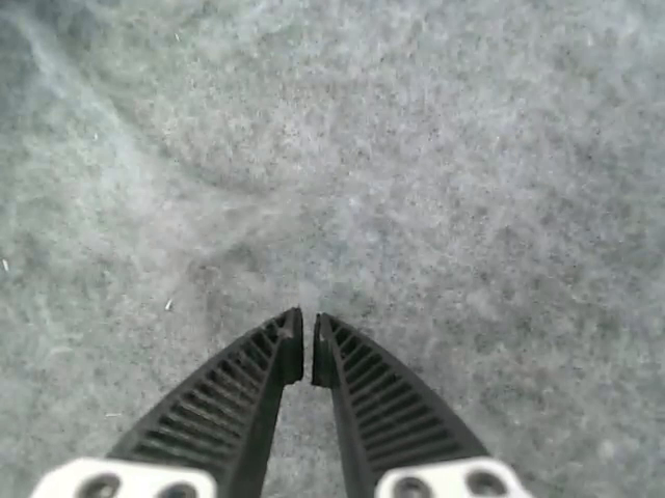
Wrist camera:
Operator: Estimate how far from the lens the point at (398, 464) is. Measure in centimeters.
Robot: The z-distance from the camera to the point at (398, 464) is 8.0 cm.
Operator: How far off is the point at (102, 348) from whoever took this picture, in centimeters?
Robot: The picture puts the point at (102, 348) at a depth of 14.1 cm.
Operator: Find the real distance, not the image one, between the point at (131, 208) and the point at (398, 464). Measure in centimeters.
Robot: Between the point at (131, 208) and the point at (398, 464), the distance is 11.3 cm.
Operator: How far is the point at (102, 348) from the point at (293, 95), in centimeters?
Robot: The actual distance between the point at (102, 348) and the point at (293, 95) is close to 9.7 cm.
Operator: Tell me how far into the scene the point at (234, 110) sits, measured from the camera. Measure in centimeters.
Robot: The range from the camera to the point at (234, 110) is 15.0 cm.
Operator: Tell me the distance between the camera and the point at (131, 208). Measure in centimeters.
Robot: The point at (131, 208) sits 14.7 cm from the camera.
